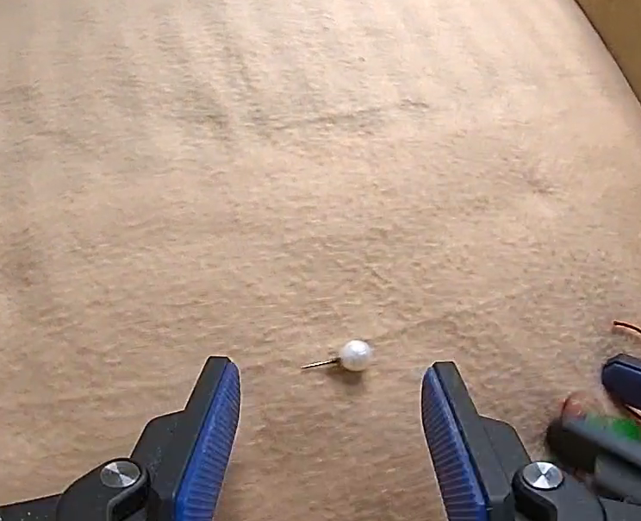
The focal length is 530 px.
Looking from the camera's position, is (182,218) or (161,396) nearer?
(161,396)

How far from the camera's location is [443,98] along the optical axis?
203 mm

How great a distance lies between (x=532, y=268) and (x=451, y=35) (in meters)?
0.117

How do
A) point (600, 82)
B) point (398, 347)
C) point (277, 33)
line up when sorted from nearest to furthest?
point (398, 347), point (277, 33), point (600, 82)

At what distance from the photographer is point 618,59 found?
239 mm

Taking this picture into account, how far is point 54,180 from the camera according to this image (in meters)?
0.160

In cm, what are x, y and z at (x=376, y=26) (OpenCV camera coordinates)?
(2.4, -10.2, 21.6)

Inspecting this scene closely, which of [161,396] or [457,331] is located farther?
[457,331]

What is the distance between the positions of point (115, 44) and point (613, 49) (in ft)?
0.814

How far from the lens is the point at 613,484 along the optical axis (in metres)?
0.122

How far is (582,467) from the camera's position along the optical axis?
139 millimetres

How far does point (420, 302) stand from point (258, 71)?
10.6 cm

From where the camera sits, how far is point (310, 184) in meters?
0.175

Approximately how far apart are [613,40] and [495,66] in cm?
8.6

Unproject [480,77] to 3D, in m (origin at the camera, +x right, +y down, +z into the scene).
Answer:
(0.069, -0.079, 0.214)

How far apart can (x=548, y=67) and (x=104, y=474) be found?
24.4 cm

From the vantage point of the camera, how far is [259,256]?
0.528 feet

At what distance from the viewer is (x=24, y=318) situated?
0.140 m

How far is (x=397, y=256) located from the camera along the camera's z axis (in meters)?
0.168

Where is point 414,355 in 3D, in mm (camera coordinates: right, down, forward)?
(28, 28, 155)

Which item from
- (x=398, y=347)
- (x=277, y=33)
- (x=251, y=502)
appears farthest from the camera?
(x=277, y=33)

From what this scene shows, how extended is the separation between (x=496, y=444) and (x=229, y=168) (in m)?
0.122

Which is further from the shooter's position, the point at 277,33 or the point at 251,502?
the point at 277,33
